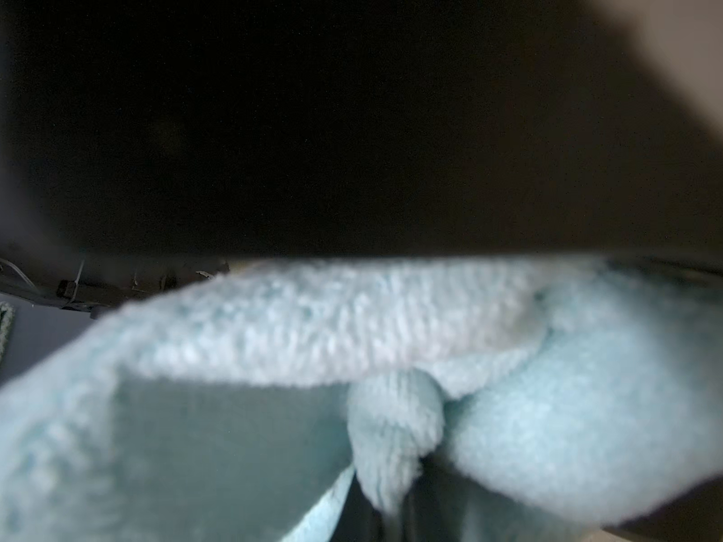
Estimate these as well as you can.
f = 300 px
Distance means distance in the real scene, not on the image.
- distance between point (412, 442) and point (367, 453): 0.4 in.
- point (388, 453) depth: 2.6 in.
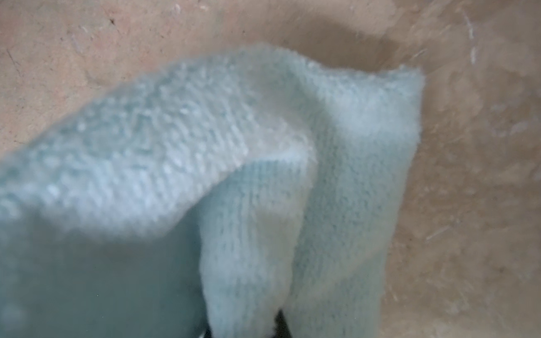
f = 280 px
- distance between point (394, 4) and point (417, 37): 0.6 in.
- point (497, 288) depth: 4.8 in.
